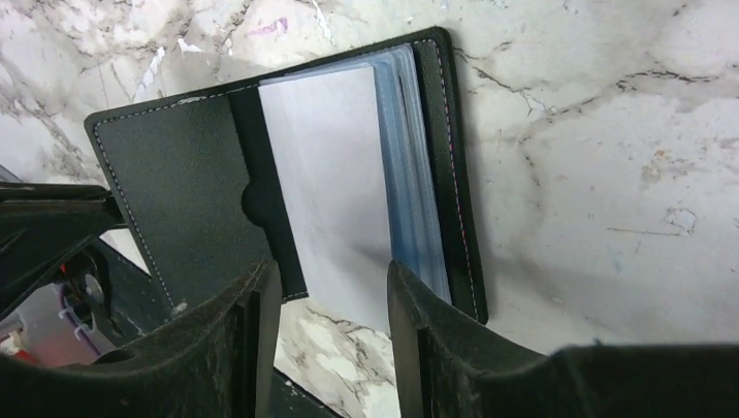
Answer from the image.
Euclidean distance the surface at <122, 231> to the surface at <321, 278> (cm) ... 21.9
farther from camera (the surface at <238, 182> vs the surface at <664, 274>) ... surface at <238, 182>
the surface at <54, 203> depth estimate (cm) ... 19.5
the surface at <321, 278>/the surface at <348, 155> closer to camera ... surface at <348, 155>
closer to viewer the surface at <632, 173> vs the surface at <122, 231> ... surface at <632, 173>
